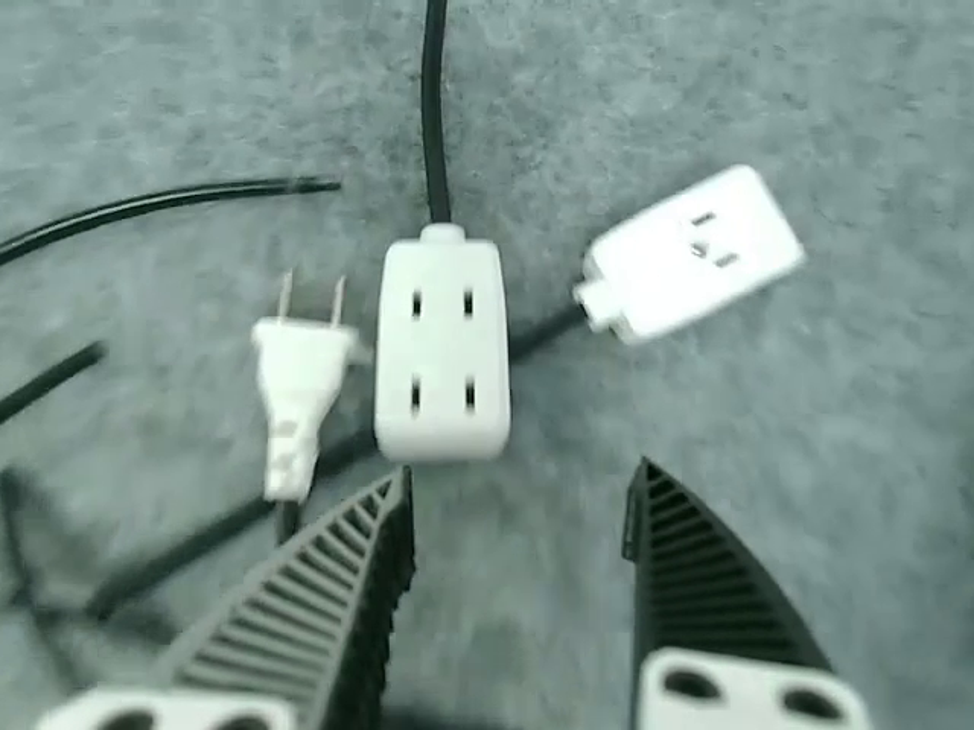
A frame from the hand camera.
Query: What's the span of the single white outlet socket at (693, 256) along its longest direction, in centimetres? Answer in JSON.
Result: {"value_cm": 5.8}
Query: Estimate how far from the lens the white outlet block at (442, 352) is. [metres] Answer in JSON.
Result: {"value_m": 0.155}
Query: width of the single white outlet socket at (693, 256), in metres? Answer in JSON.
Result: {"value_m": 0.032}
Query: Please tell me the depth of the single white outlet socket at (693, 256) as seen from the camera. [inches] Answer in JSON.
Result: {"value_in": 7.0}
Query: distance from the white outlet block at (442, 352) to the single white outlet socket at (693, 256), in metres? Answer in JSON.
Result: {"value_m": 0.071}
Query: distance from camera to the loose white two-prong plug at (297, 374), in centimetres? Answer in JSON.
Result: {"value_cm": 15.7}
